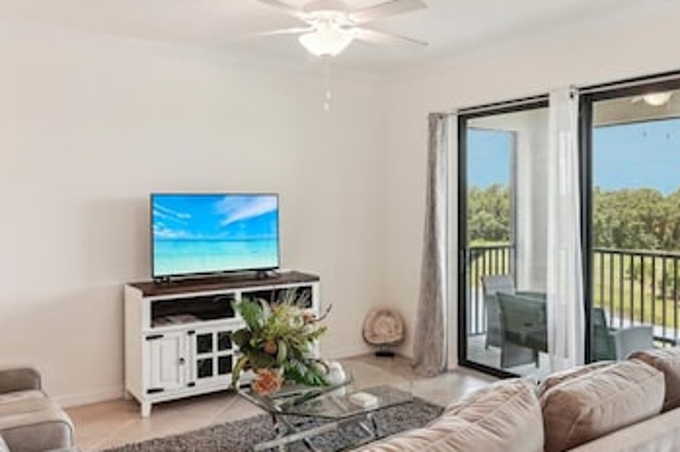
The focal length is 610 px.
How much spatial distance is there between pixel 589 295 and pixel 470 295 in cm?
115

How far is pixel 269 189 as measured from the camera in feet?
16.5

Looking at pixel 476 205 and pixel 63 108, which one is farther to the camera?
pixel 476 205

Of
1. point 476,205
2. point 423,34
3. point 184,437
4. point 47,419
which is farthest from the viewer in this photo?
point 476,205

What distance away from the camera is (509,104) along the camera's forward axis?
181 inches

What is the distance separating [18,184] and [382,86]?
321 centimetres

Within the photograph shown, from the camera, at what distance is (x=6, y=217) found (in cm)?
386

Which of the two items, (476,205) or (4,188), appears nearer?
(4,188)

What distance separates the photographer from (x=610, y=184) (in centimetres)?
410

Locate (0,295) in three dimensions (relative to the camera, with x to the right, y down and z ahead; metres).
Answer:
(-2.20, 0.45, 3.86)

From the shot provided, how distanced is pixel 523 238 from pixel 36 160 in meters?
3.55

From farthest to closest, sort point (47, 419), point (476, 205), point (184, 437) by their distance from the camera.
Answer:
point (476, 205), point (184, 437), point (47, 419)

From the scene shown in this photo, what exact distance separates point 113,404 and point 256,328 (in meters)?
1.71

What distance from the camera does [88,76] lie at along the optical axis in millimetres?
4117

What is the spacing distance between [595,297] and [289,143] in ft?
8.49

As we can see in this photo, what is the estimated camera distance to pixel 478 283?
5170 millimetres

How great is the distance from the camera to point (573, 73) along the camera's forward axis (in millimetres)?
4118

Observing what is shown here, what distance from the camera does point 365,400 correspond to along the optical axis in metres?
3.15

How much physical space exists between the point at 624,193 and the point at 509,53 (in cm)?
130

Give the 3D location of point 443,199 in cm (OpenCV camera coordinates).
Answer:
(84, -23, 509)

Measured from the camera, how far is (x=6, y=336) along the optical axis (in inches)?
153

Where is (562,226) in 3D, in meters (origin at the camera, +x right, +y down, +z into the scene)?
(1.49, 0.00, 4.21)

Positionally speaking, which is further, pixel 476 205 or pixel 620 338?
pixel 476 205
